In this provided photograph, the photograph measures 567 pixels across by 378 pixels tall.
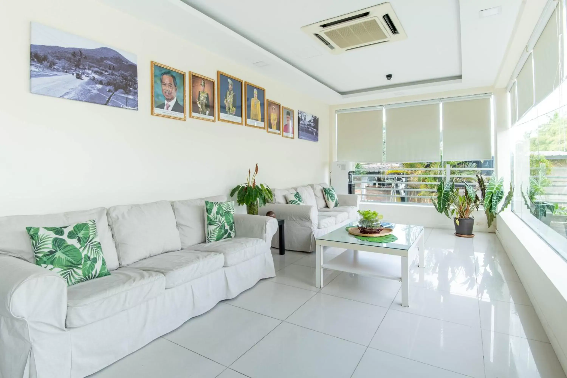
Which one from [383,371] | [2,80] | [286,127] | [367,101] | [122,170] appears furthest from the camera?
[367,101]

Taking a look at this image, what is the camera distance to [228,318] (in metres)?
2.52

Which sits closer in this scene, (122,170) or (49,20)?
(49,20)

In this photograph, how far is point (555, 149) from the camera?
2.54 m

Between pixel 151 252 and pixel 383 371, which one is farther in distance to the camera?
pixel 151 252

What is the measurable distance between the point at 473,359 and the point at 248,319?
5.19 ft

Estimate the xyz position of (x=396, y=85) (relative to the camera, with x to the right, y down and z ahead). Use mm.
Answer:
(2217, -2022, 6000)

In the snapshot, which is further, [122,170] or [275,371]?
[122,170]

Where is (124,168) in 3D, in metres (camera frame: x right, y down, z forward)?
(-1.58, -0.20, 3.05)

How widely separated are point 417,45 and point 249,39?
226cm

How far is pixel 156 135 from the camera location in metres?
3.36

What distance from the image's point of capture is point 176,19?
3133mm

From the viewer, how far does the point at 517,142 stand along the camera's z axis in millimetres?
4730

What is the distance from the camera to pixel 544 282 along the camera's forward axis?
231 centimetres

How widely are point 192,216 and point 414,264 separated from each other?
9.15 ft

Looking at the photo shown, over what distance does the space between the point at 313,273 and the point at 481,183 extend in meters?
3.97

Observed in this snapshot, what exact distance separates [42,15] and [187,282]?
7.95 ft

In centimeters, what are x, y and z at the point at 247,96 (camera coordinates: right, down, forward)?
(-55, -141, 465)

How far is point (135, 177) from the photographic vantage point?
3152 millimetres

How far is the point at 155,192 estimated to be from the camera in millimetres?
3359

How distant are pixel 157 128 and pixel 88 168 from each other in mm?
858

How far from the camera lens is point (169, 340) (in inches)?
87.0

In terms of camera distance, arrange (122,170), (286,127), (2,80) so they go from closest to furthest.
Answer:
(2,80), (122,170), (286,127)
